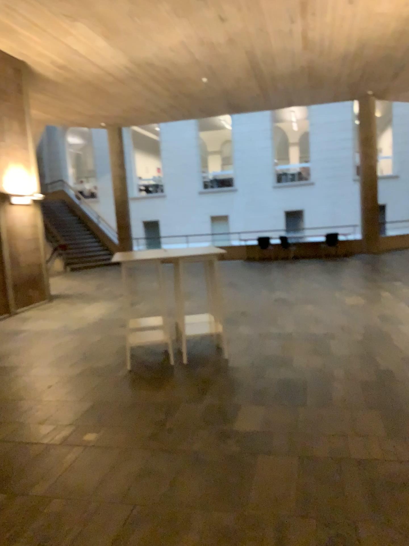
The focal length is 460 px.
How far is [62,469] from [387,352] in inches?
132

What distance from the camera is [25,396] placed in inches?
167

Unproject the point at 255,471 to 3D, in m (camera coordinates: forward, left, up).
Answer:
(2.77, -0.30, -1.21)

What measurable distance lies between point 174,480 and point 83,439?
3.03 feet

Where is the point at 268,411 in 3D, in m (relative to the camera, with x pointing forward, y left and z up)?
(3.57, -0.49, -1.09)

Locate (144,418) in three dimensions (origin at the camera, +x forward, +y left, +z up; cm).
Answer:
(362, 48, -115)

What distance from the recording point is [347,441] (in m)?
3.05

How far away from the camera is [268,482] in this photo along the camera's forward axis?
2.66 m

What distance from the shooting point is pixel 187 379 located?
4371mm

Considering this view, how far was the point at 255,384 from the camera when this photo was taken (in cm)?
416

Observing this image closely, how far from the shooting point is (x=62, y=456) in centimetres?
312

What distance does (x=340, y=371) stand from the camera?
14.2 ft

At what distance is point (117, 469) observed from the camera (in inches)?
115

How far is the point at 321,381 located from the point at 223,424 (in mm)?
1144

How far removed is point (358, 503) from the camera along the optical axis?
243 centimetres
